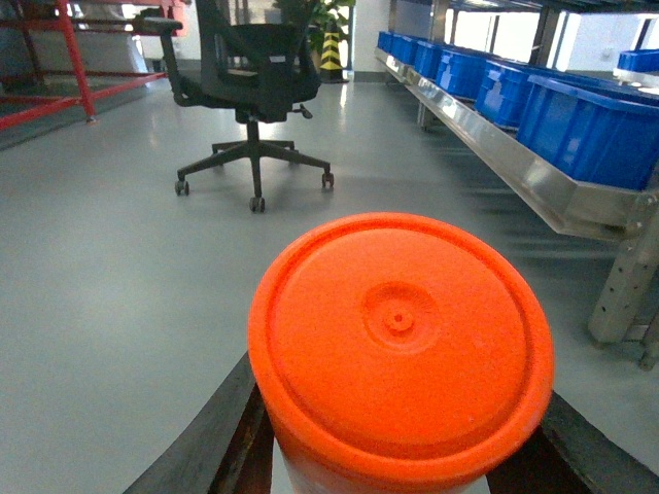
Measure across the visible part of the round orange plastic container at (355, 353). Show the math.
True size ≈ 4.7 cm
Edge pixels: (249, 353), (552, 353)
Apparent size = 552 − 249 = 303 px
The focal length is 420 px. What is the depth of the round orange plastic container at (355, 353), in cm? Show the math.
Depth = focal length × true size / apparent size = 420 × 4.7 / 303 = 6.5 cm
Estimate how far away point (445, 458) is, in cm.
5.8
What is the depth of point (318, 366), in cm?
6.2
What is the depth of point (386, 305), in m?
0.066
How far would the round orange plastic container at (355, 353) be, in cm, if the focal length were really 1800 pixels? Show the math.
Depth = focal length × true size / apparent size = 1800 × 4.7 / 303 = 27.9 cm
